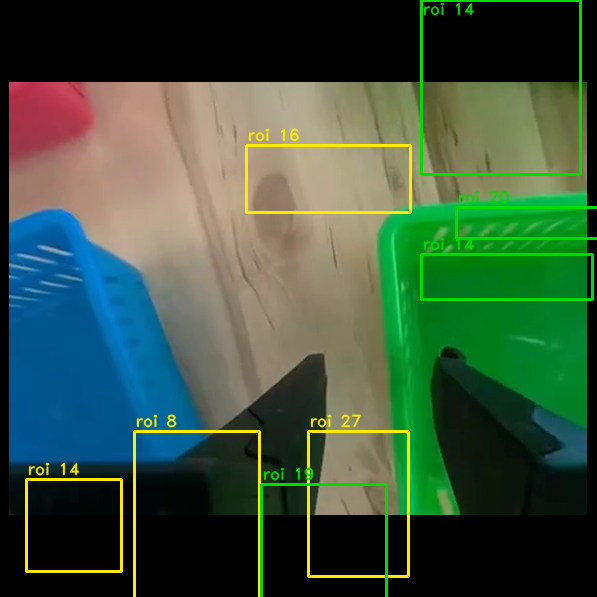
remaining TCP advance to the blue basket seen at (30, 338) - 63 mm
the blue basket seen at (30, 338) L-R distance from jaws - Left: 140 mm
